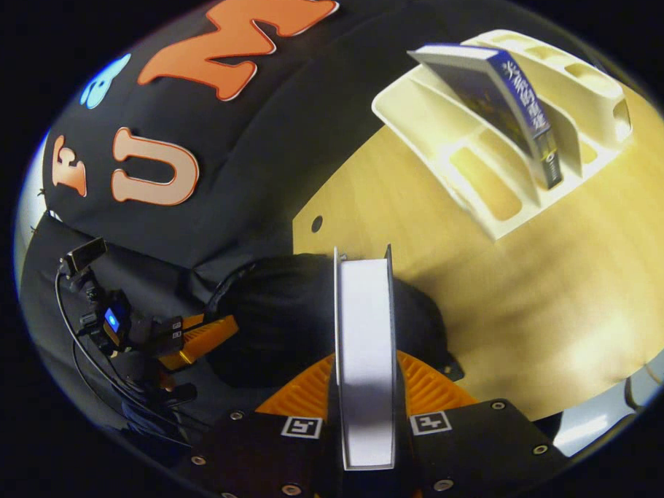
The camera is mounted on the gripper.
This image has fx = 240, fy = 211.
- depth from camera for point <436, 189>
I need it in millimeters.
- 377 mm.
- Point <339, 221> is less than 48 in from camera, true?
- Yes.
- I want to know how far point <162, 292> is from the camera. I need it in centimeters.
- 79.8 cm.
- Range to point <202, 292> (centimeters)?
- 85.5 cm.
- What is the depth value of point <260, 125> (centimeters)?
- 47.3 cm.
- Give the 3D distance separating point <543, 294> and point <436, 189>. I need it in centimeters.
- 26.8 cm.
